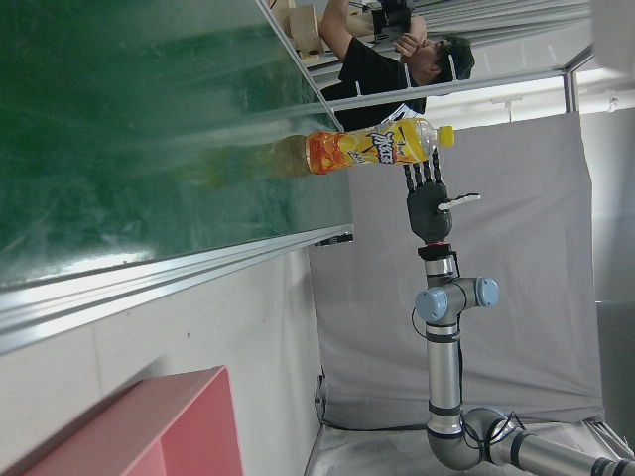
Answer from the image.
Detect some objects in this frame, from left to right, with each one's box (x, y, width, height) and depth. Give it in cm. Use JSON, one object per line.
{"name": "pink box", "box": [25, 367, 218, 109], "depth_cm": 57.1}
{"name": "orange drink bottle", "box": [306, 118, 148, 57], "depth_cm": 68.4}

